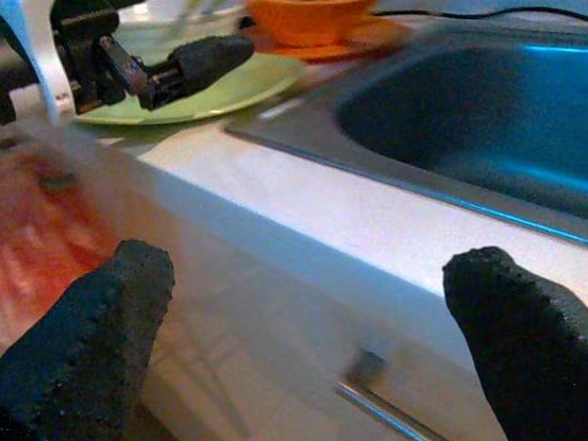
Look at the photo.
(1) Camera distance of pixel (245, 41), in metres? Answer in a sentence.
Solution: From where the picture was taken, pixel (245, 41) is about 0.256 m away.
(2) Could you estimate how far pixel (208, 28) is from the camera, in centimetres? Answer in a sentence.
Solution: The estimated depth of pixel (208, 28) from the camera is 39.2 cm.
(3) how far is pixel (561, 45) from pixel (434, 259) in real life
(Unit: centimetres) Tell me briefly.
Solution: Straight-line distance, pixel (434, 259) to pixel (561, 45): 43.2 cm.
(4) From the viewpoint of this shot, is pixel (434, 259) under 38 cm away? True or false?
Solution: True.
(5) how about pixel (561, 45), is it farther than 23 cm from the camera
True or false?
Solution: True.
